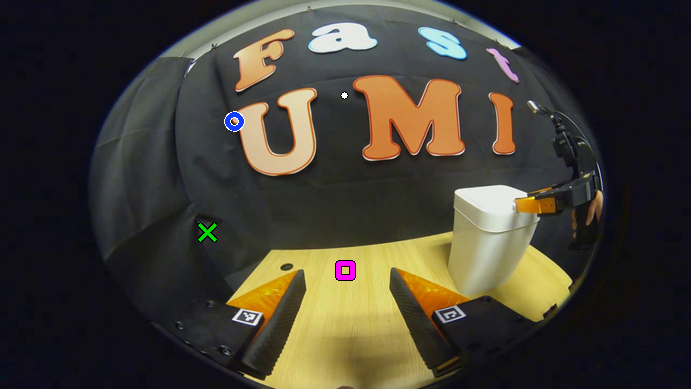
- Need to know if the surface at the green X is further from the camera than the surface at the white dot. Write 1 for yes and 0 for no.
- 1
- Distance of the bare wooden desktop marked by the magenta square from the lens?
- 56.4 cm
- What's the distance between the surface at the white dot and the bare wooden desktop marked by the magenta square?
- 65.4 cm
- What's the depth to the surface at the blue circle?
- 45.5 cm
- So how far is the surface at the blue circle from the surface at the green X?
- 49.5 cm
